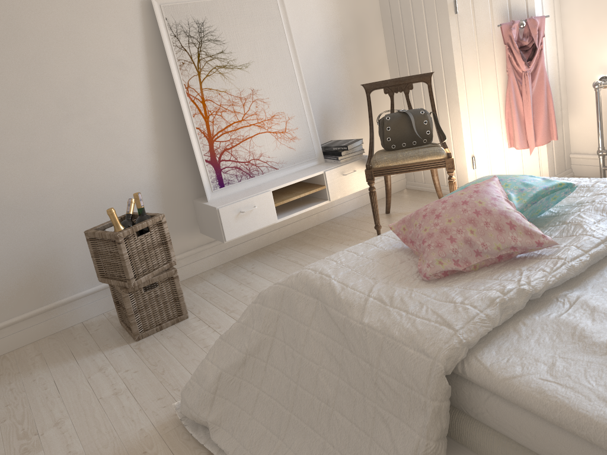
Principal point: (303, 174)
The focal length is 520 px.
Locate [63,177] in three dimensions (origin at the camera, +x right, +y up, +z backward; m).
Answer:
(-1.24, -0.01, -2.69)

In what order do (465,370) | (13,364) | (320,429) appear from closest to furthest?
1. (465,370)
2. (320,429)
3. (13,364)

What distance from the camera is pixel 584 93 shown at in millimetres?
3434

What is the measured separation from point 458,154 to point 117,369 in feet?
8.20

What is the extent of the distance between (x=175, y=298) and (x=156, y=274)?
0.54 feet

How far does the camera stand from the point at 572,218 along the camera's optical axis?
5.15 ft

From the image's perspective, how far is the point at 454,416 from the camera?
1151 mm

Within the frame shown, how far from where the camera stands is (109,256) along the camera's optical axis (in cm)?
245

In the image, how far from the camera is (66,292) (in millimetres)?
2751

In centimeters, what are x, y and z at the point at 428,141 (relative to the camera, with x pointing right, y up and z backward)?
(76, 20, -319)

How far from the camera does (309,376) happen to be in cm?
145

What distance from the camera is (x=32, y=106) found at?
102 inches

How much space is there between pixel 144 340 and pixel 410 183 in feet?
7.72

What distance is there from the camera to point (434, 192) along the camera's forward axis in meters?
3.85

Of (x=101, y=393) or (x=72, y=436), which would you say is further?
(x=101, y=393)

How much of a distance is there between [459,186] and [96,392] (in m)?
2.60

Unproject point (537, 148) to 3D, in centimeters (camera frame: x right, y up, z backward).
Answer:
(155, 17, -346)

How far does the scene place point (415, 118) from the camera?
316 cm

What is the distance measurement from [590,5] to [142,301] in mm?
3134

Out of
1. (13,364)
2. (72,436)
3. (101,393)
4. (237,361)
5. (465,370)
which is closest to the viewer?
(465,370)

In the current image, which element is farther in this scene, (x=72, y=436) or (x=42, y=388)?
(x=42, y=388)

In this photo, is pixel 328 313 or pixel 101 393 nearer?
pixel 328 313

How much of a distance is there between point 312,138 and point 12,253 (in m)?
1.81
